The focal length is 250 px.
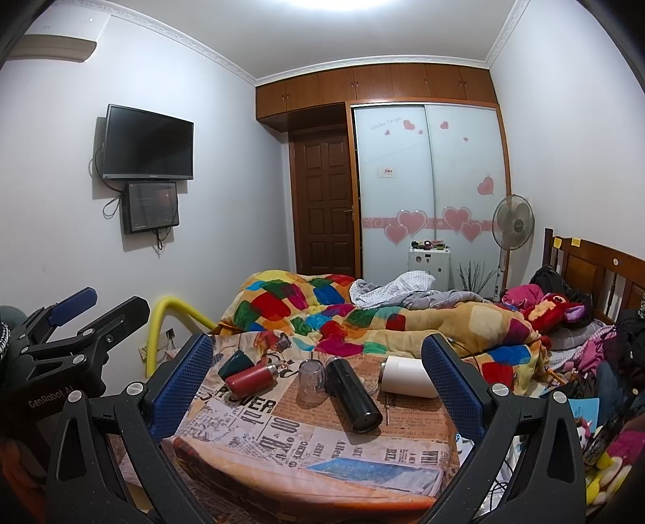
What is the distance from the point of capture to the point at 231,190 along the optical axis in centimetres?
211.9

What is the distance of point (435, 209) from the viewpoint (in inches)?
81.85

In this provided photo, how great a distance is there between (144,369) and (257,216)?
1.87 meters

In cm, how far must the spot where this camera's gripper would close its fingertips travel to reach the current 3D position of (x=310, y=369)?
42.2

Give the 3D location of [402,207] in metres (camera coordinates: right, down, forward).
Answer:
(0.818, -0.553, 2.195)

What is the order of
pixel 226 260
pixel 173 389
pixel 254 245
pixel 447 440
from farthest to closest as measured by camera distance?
pixel 254 245 > pixel 226 260 > pixel 447 440 > pixel 173 389

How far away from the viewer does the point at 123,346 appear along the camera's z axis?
1.09 m

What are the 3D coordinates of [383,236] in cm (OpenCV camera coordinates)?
(65.9, -28.7, 231.8)

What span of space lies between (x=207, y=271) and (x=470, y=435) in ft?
6.59

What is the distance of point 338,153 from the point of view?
2.85 m

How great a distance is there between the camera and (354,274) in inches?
118.06

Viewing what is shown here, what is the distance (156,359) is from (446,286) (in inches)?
86.90

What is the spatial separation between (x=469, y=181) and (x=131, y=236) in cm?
268.8

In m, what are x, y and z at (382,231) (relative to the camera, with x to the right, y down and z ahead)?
(0.646, -0.333, 2.313)

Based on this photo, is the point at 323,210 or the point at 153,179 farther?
the point at 323,210

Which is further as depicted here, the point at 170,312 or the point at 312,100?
the point at 312,100

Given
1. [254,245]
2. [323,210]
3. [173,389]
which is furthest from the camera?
[323,210]

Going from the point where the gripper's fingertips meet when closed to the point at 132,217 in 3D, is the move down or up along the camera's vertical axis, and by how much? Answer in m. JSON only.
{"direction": "up", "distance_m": 0.314}

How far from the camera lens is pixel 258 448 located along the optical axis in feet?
1.25

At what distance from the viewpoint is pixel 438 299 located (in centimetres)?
92.9

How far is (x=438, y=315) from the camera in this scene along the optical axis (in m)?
0.83

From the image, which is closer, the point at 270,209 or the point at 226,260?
the point at 226,260

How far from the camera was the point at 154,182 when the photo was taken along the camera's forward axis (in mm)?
1235

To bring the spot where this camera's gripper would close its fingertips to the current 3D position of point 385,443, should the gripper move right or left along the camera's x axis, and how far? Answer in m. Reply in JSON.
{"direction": "right", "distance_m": 0.132}

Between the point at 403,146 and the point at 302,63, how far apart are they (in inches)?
54.59

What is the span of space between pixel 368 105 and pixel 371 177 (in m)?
0.76

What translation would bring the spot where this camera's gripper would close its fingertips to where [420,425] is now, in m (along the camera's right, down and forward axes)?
(0.209, 0.278, 0.262)
